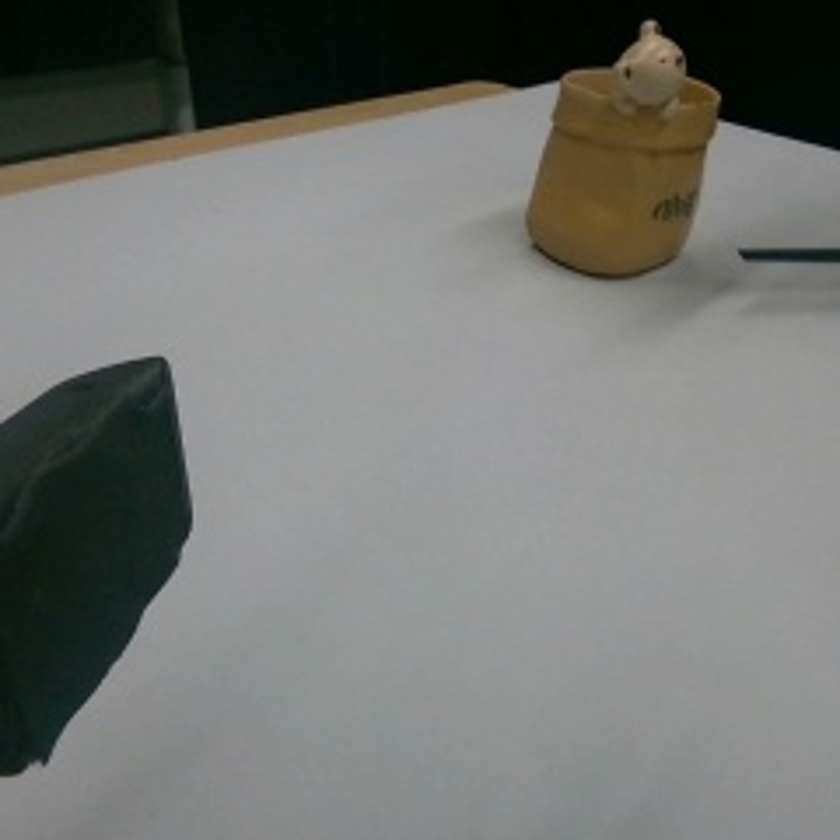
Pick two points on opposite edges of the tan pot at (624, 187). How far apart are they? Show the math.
Real size ≈ 7.0 cm
Edge pixels: (551, 130), (700, 169)
Size in the image = √((700 − 551)² + (169 − 130)²) = 154 px
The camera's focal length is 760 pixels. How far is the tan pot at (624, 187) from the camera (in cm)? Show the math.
Depth = focal length × real size ÷ size in the image = 760 × 7.0 ÷ 154 = 34.5 cm
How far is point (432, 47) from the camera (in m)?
1.454
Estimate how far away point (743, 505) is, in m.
0.237
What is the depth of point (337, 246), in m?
0.363
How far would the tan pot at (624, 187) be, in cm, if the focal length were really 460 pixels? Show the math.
Depth = focal length × real size ÷ size in the image = 460 × 7.0 ÷ 154 = 20.9 cm
